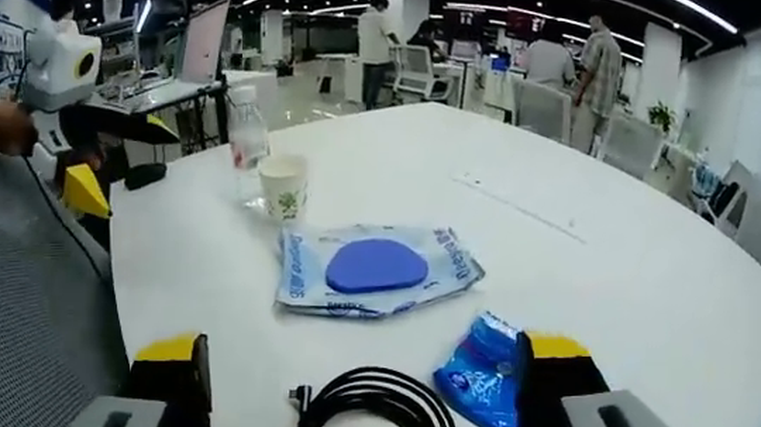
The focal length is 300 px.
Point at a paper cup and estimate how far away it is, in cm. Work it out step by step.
Pixel: (285, 172)
Endpoints: (262, 188), (306, 188)
Span in pixels = 306 − 262 = 44 px
True span ≈ 5.7 cm
Distance = focal length × true span / span in pixels = 300 × 5.7 / 44 = 38.9 cm
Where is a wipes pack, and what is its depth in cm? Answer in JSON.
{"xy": [309, 250], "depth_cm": 34.0}
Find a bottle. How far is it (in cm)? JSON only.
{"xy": [247, 127], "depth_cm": 38.0}
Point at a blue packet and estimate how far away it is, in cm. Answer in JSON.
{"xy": [478, 381], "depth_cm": 19.9}
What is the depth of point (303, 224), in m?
0.408
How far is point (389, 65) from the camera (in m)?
3.532
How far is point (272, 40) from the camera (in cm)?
513.1
